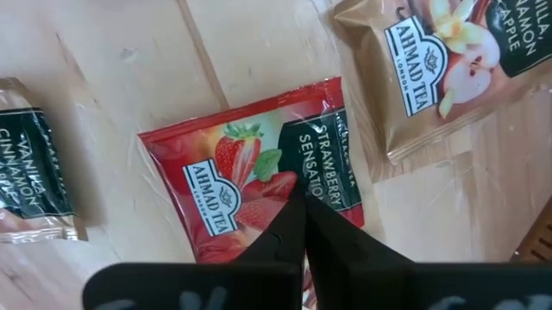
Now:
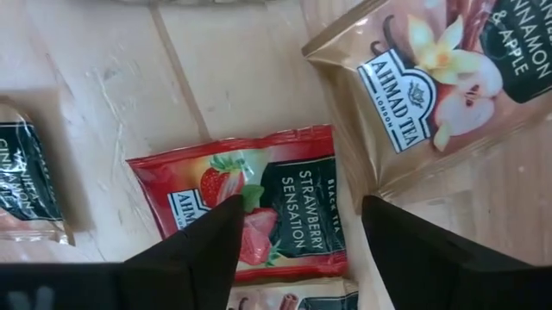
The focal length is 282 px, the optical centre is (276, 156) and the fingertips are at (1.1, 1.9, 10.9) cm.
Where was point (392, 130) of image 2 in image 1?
[406, 93]
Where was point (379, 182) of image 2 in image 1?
[389, 146]
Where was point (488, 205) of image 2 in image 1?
[485, 163]
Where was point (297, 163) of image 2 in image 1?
[312, 119]
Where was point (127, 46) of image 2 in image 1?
[144, 26]
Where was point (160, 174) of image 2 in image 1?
[174, 147]
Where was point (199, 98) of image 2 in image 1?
[220, 75]
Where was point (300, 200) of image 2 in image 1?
[318, 156]
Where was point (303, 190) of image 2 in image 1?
[320, 146]
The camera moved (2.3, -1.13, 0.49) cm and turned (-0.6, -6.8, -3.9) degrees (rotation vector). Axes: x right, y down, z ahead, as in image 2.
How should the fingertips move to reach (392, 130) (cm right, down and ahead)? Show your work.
Match in image 1: (406, 93)
Lens distortion: small
With the camera's turn undone = (406, 93) rotated by (0.6, 6.8, 3.9) degrees = (454, 96)
Disparity in x = 454 − 392 = 62 px
Pixels from centre = 454 − 276 = 178 px
Depth = (focal length × move right − pixels from centre × move ahead) ÷ disparity = (282 × 2.3 − 178 × 0.49) ÷ 62 = (648.6 − 87.22) ÷ 62 = 561.38 ÷ 62 = 9.1 cm
Right of the camera = (x − centre x) × depth ÷ focal length = (392 − 276) × 9.1 ÷ 282 = 3.7 cm
Down from the camera = (y − centre y) × depth ÷ focal length = (130 − 156) × 9.1 ÷ 282 = -0.8 cm
Offset = (right, down, depth) − fingertips = (3.7, -0.8, 9.1) − (1.1, 1.9, 10.9) = (2.6, -2.7, -1.8) cm
Between the fingers? no
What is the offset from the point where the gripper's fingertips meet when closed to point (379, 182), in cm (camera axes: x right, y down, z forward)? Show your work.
Match in image 1: (389, 146)
Lens distortion: small
With the camera's turn undone = (389, 146) rotated by (0.6, 6.8, 3.9) degrees = (431, 152)
Disparity in x = 431 − 379 = 52 px
Pixels from centre = 431 − 276 = 155 px
Depth = (focal length × move right − pixels from centre × move ahead) ÷ disparity = (282 × 2.3 − 155 × 0.49) ÷ 52 = (648.6 − 75.95) ÷ 52 = 572.65 ÷ 52 = 11.0 cm
Right of the camera = (x − centre x) × depth ÷ focal length = (379 − 276) × 11.0 ÷ 282 = 4.0 cm
Down from the camera = (y − centre y) × depth ÷ focal length = (182 − 156) × 11.0 ÷ 282 = 1.0 cm
Offset = (right, down, depth) − fingertips = (4.0, 1.0, 11.0) − (1.1, 1.9, 10.9) = (2.9, -0.9, 0.1) cm
Between the fingers? maybe
